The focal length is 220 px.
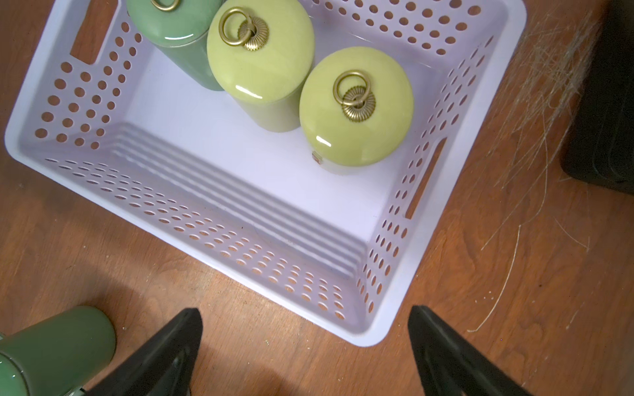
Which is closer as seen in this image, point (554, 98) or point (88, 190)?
point (88, 190)

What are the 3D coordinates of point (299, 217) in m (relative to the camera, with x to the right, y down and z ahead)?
(-0.020, 0.019, 0.241)

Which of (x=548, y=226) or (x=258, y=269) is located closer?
(x=258, y=269)

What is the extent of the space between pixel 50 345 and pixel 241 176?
22.6cm

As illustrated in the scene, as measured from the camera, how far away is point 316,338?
0.797 feet

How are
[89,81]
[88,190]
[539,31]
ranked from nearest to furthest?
[88,190] < [89,81] < [539,31]

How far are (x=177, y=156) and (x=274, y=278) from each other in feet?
0.567

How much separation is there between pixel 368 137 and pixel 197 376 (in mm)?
300

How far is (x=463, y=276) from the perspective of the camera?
237mm

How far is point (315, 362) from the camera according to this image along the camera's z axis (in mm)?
244

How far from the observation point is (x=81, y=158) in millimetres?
209

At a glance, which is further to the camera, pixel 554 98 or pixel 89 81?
pixel 554 98

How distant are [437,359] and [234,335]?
23.1cm

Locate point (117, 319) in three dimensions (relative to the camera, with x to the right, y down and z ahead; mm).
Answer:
(-233, 133, 250)

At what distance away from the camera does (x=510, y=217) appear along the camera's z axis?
23.4cm

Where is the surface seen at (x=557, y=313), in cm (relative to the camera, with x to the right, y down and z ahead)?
(23.7, 10.7, 23.4)

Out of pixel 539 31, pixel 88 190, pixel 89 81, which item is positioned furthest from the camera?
pixel 539 31

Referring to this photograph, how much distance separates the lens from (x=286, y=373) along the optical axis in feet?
0.803

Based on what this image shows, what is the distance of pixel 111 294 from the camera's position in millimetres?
249

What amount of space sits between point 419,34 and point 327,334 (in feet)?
0.957

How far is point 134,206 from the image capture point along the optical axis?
17.6 cm

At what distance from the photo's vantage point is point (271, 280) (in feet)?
0.575

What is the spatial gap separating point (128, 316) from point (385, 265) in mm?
292
